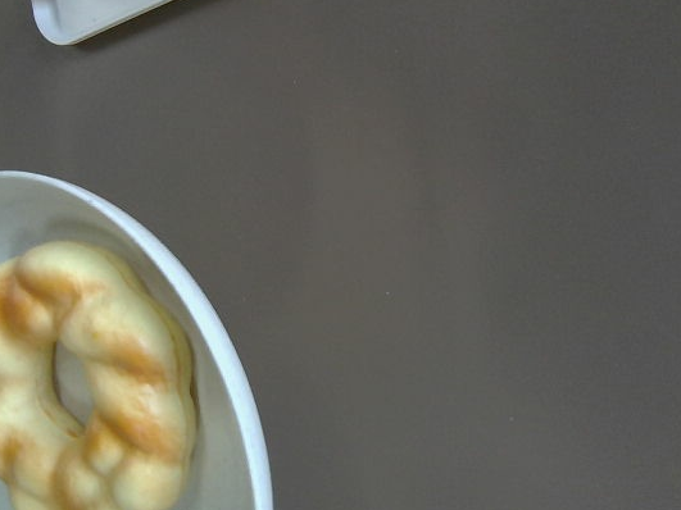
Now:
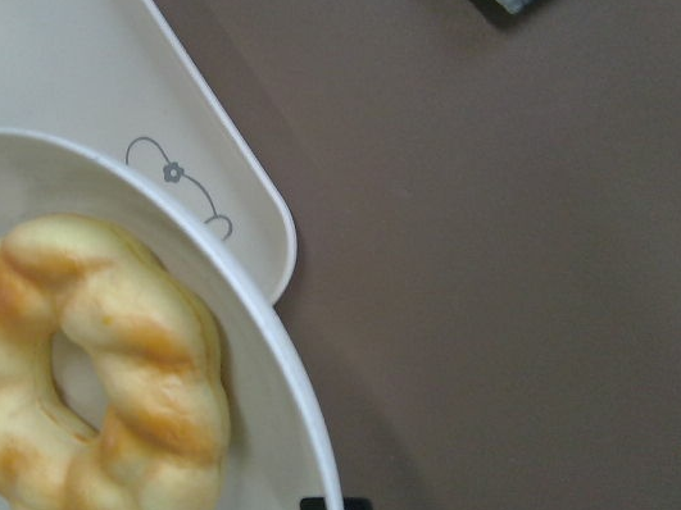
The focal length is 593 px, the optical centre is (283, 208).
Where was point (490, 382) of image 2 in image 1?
[484, 24]
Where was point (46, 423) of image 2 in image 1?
moved
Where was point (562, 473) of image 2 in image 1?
[504, 97]
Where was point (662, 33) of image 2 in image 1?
out of view
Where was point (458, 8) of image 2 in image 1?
out of view
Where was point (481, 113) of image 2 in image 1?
out of view
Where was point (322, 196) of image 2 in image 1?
out of view
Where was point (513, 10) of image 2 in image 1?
out of view
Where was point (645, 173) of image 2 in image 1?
out of view
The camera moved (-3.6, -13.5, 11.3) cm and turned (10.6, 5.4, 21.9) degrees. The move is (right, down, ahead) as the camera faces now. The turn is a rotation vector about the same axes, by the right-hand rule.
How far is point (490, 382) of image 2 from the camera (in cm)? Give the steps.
In image 1: (484, 24)
Lens distortion: small
Without the rotation = (484, 24) rotated by (-10.6, -5.4, -21.9) degrees = (360, 93)
Parallax in y = 93 - 382 = -289 px
Pixels from centre = 93 - 208 = -115 px
Depth = (focal length * move down - pixels from centre * move ahead) / parallax = (593 * (-13.5) - (-115) * 11.3) / (-289) = (-8005.5 - (-1299.5)) / (-289) = -6706 / (-289) = 23.2 cm
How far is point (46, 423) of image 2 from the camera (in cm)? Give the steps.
In image 1: it moved, so can't triangulate
Depth by eye: about 18.6 cm
